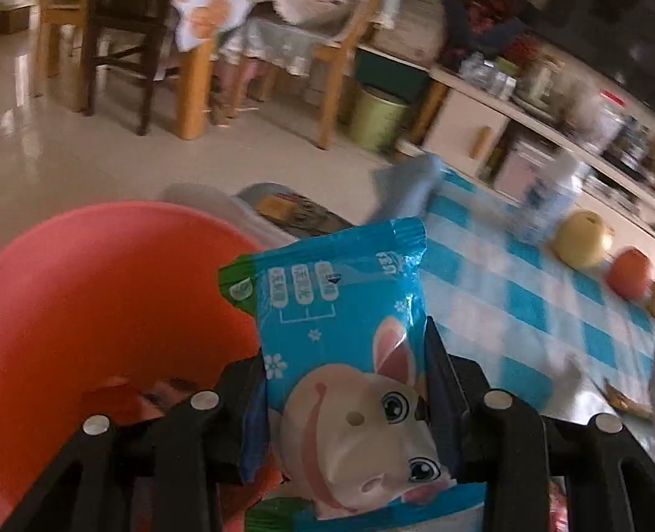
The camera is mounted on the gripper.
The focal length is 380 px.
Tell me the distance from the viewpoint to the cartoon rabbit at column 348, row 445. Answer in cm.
9 centimeters
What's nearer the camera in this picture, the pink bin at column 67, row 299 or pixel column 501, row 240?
the pink bin at column 67, row 299
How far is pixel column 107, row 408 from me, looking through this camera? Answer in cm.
26 centimeters
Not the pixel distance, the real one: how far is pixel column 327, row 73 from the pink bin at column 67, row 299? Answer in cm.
128 centimeters
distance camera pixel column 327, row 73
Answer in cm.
126 centimeters
